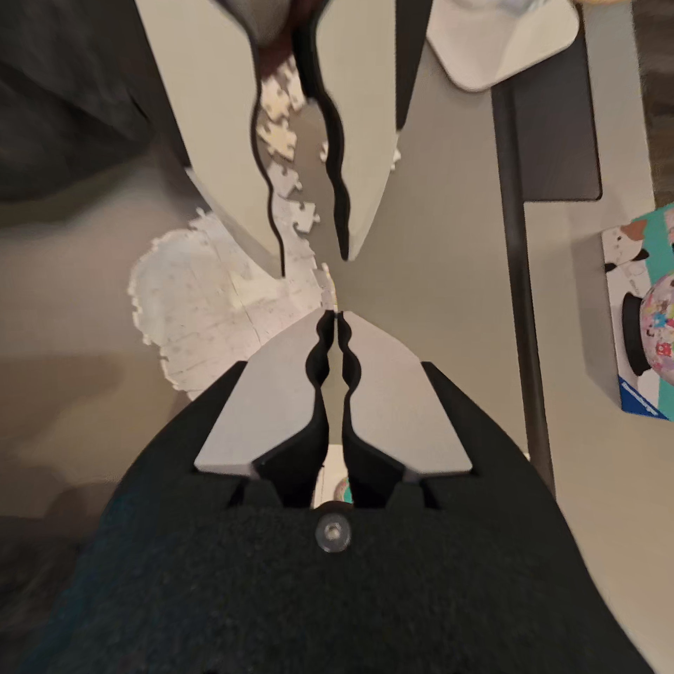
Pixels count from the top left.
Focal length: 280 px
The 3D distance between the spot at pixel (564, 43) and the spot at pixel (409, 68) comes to thirty-eight centimetres.
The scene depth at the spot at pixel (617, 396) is thirty centimetres.
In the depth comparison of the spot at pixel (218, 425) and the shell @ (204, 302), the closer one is the spot at pixel (218, 425).
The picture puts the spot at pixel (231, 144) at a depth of nine centimetres.
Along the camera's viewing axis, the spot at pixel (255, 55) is eight centimetres out.
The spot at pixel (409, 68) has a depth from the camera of ten centimetres.
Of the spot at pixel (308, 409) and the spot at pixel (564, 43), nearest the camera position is the spot at pixel (308, 409).
